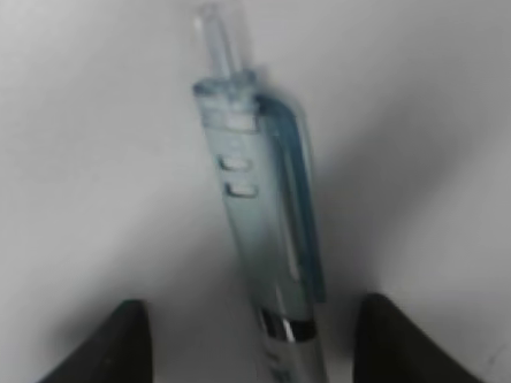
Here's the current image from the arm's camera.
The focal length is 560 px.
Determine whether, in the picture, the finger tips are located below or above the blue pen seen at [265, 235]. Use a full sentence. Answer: The finger tips appear below the blue pen seen at [265, 235] in the picture.
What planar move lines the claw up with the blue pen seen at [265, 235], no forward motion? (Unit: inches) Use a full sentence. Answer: The lateral and vertical move bringing the gripper in line with the blue pen seen at [265, 235] is 0.1 in to the right and 1.2 in up.
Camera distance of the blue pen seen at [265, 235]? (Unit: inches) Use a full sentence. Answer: The camera depth at the blue pen seen at [265, 235] is 3.9 in.
